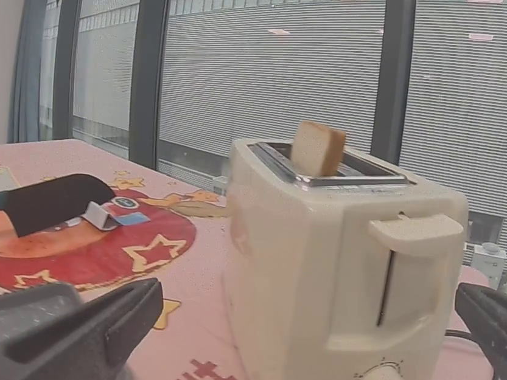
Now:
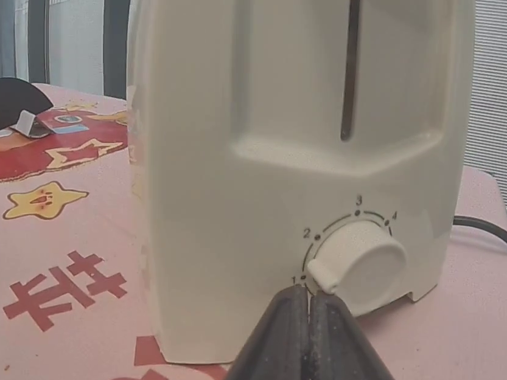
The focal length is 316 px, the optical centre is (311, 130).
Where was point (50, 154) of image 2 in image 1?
[128, 253]
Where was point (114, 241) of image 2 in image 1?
[218, 348]
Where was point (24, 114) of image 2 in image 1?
[92, 205]
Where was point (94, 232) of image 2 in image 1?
[200, 341]
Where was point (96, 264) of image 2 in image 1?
[213, 369]
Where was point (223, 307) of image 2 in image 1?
out of view
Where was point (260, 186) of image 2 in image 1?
[343, 357]
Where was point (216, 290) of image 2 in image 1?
out of view
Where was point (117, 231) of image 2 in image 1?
[217, 338]
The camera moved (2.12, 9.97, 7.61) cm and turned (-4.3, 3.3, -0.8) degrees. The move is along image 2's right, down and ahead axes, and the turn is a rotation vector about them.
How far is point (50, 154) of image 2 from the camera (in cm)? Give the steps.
In image 1: (128, 253)
Lens distortion: too large to triangulate
Estimated depth ≈ 27.1 cm
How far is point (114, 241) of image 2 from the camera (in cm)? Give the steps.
In image 1: (218, 348)
Lens distortion: too large to triangulate
Estimated depth ≈ 16.1 cm
